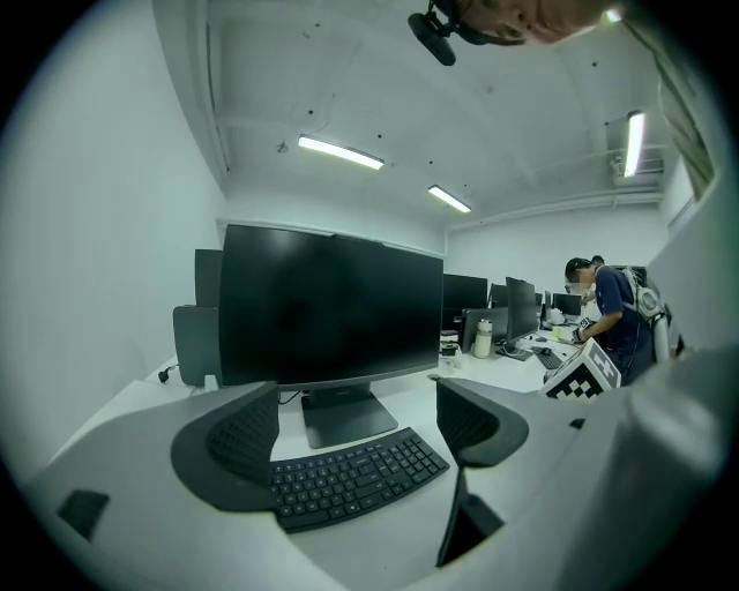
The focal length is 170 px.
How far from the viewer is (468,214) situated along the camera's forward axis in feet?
12.696

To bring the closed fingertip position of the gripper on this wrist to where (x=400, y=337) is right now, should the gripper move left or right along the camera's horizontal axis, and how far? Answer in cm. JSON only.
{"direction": "right", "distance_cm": 7.0}

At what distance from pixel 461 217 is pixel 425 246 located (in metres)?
1.281

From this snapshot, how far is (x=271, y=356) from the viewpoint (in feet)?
0.972

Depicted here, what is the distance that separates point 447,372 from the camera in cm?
68.3

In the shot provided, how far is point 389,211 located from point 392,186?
581 millimetres

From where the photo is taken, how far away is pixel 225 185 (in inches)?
89.41

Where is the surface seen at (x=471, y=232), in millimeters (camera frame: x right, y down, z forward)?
(2615, -1645, 3904)

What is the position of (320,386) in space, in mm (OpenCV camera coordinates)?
(-101, 186, 336)

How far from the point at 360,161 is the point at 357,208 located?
4.628 ft

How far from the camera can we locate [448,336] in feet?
4.092

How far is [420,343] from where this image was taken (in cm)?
45.0

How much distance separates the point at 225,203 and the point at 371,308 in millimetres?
3502

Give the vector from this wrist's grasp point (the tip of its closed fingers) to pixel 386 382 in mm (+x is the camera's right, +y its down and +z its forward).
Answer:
(56, 257, 485)

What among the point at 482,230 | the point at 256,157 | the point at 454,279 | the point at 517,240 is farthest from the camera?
the point at 482,230

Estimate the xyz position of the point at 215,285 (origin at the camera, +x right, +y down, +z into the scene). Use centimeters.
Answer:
(-53.7, -4.1, 49.7)

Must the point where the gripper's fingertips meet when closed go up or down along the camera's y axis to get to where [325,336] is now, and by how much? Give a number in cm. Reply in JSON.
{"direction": "down", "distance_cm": 2.6}

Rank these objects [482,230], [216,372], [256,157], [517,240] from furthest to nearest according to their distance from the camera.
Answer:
[482,230] > [517,240] > [256,157] > [216,372]

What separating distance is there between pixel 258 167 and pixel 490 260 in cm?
521.6

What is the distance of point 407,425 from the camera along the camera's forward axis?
1.226ft

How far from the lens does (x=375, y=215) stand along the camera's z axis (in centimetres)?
360.3

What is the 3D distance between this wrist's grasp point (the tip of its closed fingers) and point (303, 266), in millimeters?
275

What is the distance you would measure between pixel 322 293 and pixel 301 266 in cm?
6.7

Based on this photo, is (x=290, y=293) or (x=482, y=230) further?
(x=482, y=230)

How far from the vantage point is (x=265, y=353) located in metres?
0.291

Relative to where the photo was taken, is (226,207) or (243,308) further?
(226,207)

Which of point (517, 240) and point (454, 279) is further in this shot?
point (517, 240)
